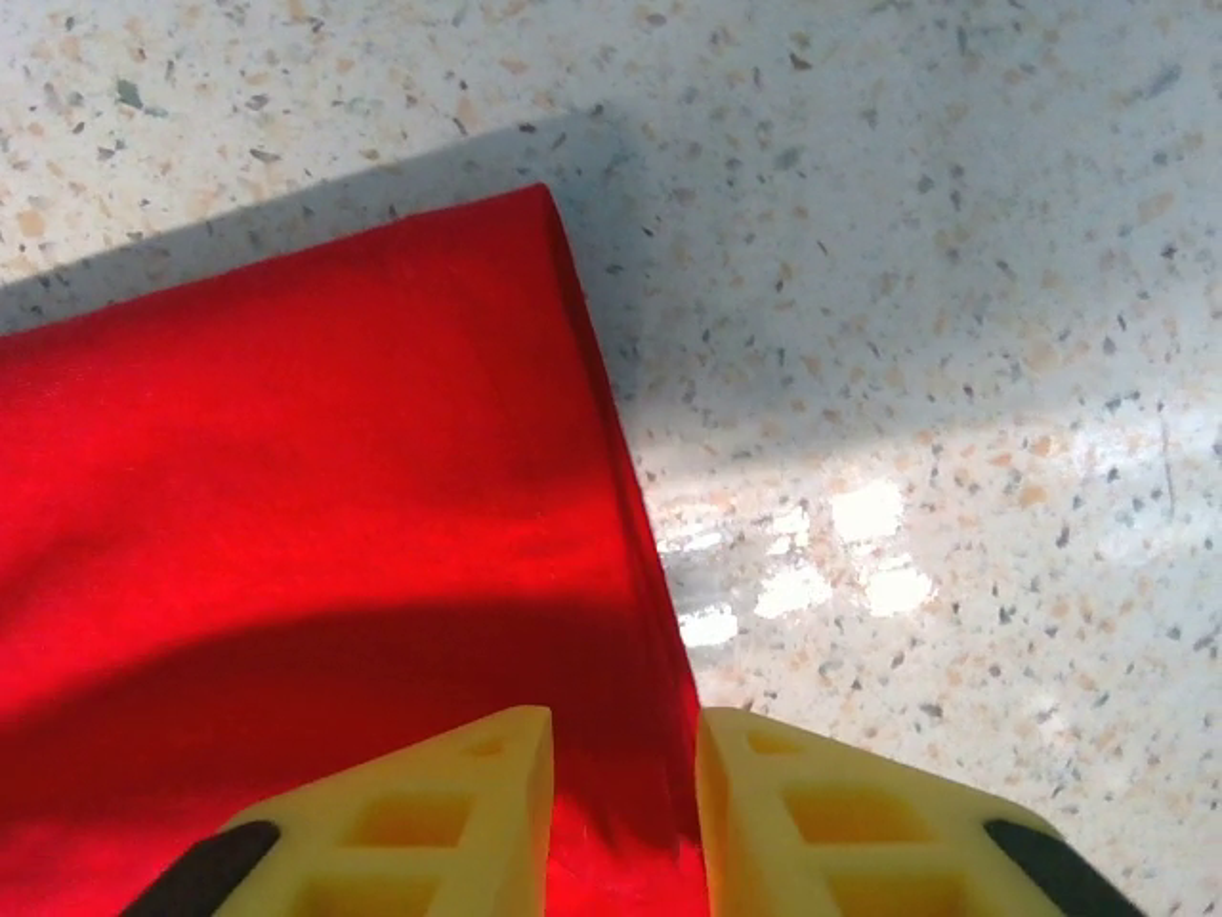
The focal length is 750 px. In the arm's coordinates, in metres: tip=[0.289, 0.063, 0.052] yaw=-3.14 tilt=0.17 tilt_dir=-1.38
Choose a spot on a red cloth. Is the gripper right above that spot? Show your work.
Red cloth: at (325, 524)
Where the gripper would land: (630, 613)
Error right in the image ≈ -0.049 m
Error up in the image ≈ 0.017 m
Image right, in the arm's axes = (cos(yaw), sin(yaw)) = (cos(-3.14), sin(-3.14)) = (-1.000, -0.002)
Image up, in the arm's axes = (-sin(yaw), cos(yaw)) = (0.002, -1.000)
Move = error right * image right + error up * image up = -0.049 * (-1.000, -0.002) + 0.017 * (0.002, -1.000) = (0.049, -0.017) m
Target = tip + move = (0.289, 0.063) + (0.049, -0.017) = (0.338, 0.046) m
Distance to move = sqrt(0.049^2 + (-0.017)^2) = 0.052 m
Lined up (within 0.02 m)? 0.052 >= 0.02, so no
